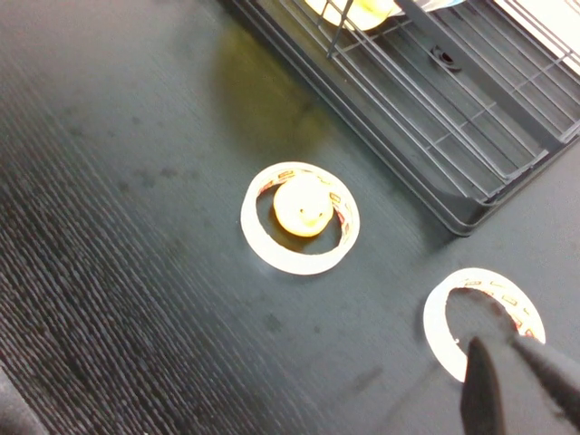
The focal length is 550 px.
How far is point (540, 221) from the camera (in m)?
0.536
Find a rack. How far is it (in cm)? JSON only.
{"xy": [466, 103], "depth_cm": 57.8}
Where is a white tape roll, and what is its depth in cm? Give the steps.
Pixel: (296, 263)
Endpoints: (246, 192), (352, 245)
Span in pixels = sqrt((352 - 246)^2 + (245 - 192)^2) = 119 px
Actual span: about 9.4 cm
Distance from the camera = focal length * actual span / span in pixels = 550 * 9.4 / 119 = 43.4 cm
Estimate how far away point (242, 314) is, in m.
0.399
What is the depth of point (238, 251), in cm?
42.3
